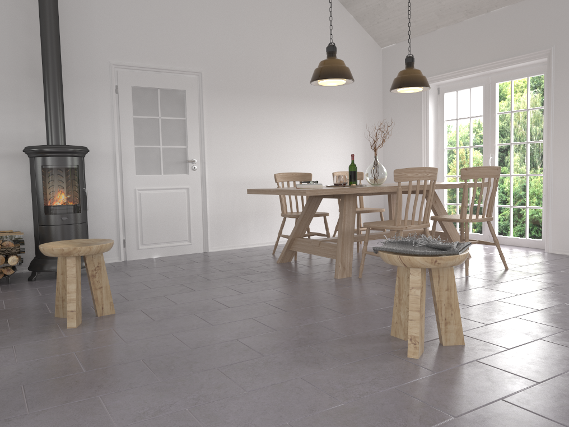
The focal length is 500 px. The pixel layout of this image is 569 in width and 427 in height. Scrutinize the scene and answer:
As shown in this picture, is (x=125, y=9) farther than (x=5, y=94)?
Yes

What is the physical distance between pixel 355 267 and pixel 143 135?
2.68 m

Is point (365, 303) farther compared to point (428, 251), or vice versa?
point (365, 303)

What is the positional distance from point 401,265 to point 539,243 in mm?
3853

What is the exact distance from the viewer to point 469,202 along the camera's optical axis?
6188mm

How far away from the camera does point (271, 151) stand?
6.19m

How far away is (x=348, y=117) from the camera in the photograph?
6798 millimetres

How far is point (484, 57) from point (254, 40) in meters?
2.68

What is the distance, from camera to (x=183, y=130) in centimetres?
561

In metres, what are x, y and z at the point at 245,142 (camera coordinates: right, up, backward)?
(-0.47, 0.86, -6.00)

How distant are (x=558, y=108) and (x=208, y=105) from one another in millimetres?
3702

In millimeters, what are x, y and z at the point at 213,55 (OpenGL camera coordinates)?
(-816, 1823, -5723)

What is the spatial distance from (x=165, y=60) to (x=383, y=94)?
10.4 feet

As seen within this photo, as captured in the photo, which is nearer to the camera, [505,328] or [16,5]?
[505,328]

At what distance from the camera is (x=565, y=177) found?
4.96 m

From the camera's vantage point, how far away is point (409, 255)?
2.37 m

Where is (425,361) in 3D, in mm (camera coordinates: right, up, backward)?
(644, -672, -2261)

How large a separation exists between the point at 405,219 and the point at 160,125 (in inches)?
118

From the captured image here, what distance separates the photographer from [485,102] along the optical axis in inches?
232

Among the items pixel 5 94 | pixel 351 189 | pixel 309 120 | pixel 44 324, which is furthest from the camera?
pixel 309 120

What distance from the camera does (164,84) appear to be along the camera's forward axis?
5.45m

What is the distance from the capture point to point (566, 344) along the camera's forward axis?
242 centimetres

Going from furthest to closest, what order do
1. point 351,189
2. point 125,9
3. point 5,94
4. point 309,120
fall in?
point 309,120, point 125,9, point 5,94, point 351,189
